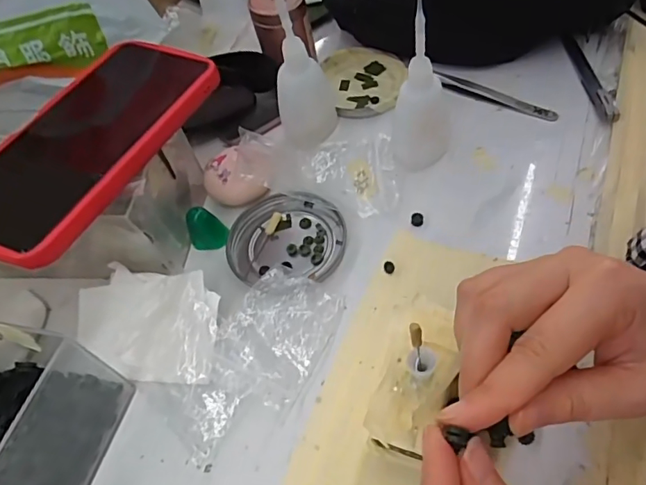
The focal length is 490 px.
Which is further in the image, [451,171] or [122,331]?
[451,171]

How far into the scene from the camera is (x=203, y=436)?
0.282 m

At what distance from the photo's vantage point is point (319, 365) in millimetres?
294

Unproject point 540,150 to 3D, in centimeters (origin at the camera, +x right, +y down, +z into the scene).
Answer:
(16.7, -7.1, 36.0)

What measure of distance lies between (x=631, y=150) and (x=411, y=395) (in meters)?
0.251

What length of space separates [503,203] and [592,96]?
0.430ft

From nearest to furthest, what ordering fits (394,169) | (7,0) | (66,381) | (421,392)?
(421,392)
(66,381)
(394,169)
(7,0)

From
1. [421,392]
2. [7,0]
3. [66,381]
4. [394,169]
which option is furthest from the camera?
[7,0]

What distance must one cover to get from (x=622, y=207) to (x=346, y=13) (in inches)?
11.23

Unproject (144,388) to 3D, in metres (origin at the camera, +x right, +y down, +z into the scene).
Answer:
(-0.101, 0.086, 0.307)

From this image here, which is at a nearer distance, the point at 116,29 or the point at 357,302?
the point at 357,302

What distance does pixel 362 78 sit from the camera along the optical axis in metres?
0.438

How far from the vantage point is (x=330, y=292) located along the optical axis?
0.320m

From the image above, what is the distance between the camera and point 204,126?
0.423m

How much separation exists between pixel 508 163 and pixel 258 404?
0.244m

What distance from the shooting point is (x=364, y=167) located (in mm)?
376

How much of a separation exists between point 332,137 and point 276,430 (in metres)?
0.227

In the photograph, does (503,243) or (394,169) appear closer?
(503,243)

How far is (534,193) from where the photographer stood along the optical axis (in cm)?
34.2

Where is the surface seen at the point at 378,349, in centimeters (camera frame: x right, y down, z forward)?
(3.5, 6.5, 29.5)

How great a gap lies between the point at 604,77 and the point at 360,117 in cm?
20.6

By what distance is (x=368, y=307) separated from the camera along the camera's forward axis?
0.312m

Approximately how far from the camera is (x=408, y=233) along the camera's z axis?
336 millimetres
